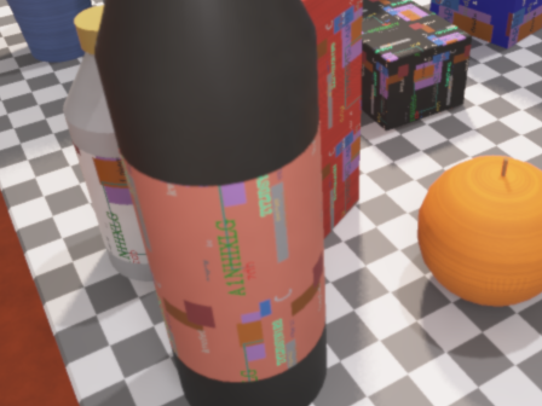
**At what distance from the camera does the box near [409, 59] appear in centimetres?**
47.3 cm

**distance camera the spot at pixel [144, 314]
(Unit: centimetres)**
38.5 cm

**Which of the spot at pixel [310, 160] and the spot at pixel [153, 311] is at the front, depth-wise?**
the spot at pixel [310, 160]

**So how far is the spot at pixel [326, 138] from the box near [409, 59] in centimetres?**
13.6 cm

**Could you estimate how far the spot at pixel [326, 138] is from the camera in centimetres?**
37.5 cm

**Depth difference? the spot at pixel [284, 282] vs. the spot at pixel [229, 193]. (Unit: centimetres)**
3.7 cm

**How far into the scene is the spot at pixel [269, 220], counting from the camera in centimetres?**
24.3 cm

